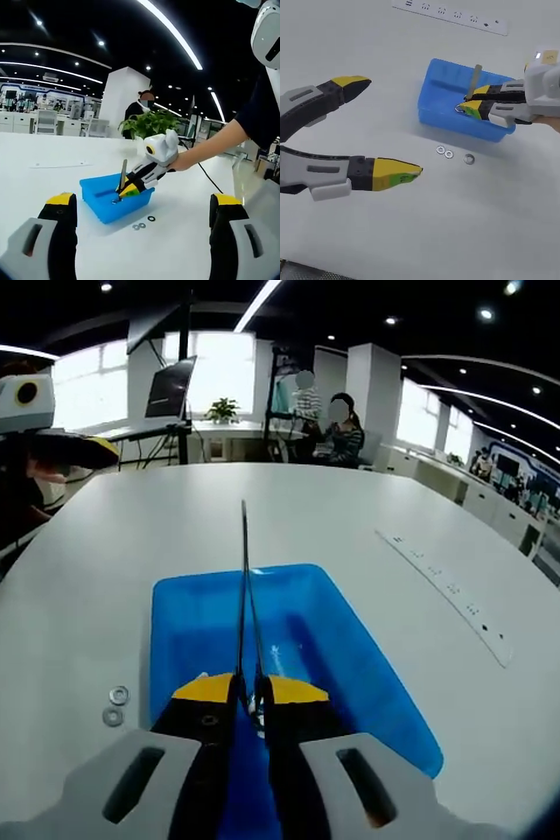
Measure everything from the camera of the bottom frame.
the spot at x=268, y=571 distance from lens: 0.18 metres
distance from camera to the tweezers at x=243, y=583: 0.17 metres
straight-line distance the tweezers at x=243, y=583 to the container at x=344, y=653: 0.09 metres
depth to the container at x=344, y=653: 0.15 metres
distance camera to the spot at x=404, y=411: 3.84 metres
